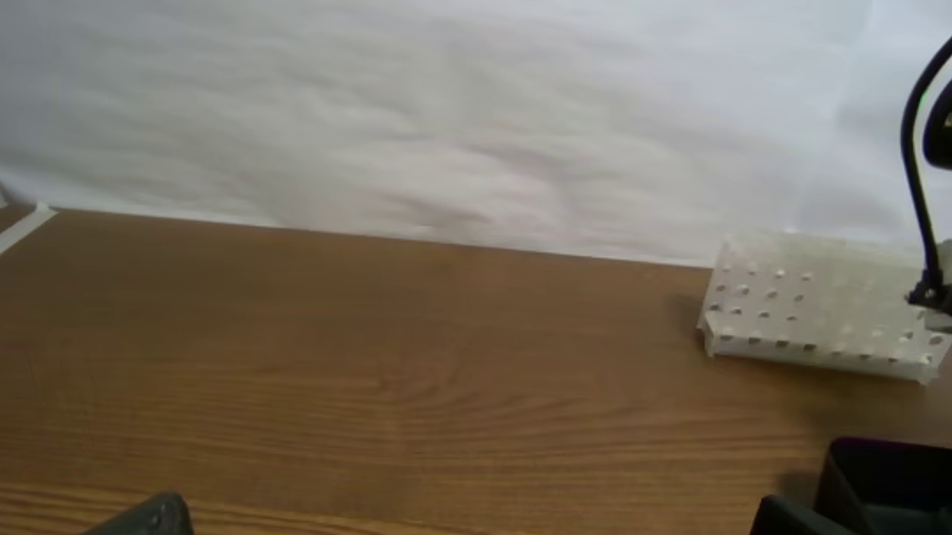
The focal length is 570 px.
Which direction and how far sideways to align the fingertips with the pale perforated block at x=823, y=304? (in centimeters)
25.6 cm to the right, approximately.
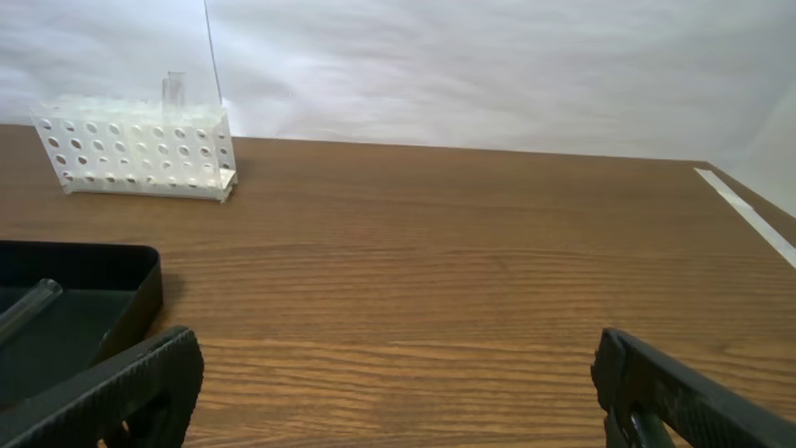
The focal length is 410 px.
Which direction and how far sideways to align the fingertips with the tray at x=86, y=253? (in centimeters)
24.8 cm to the left, approximately.
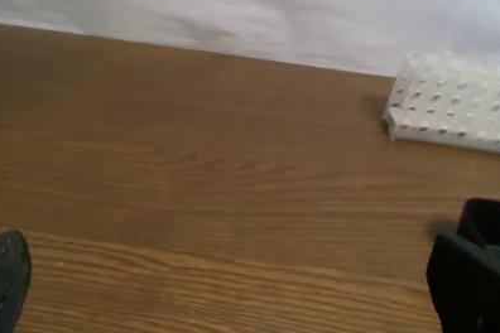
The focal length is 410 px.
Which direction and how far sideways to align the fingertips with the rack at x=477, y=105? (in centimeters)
25.5 cm to the right, approximately.
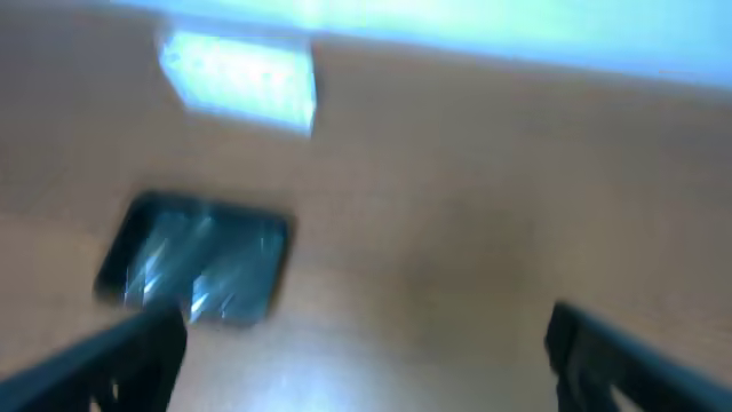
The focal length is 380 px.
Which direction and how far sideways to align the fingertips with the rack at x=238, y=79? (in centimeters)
15.8 cm to the left, approximately.
